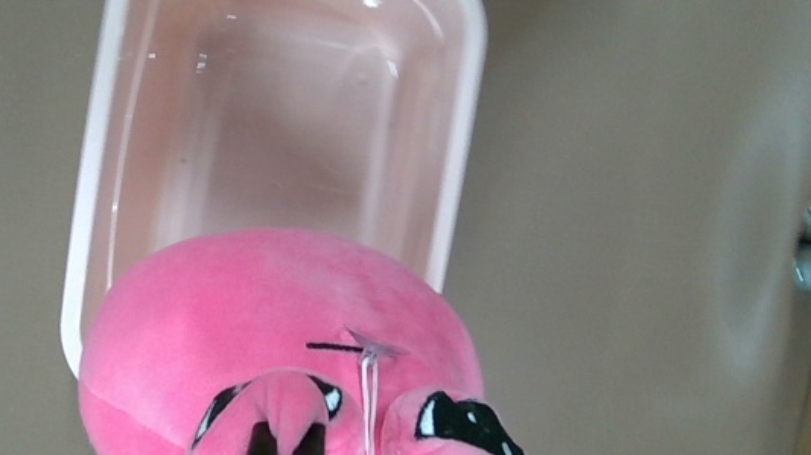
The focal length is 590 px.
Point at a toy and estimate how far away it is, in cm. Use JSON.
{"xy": [295, 329], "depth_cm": 20.6}
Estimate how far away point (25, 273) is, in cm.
50.1
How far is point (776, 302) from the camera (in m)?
0.553
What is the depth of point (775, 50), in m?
0.538
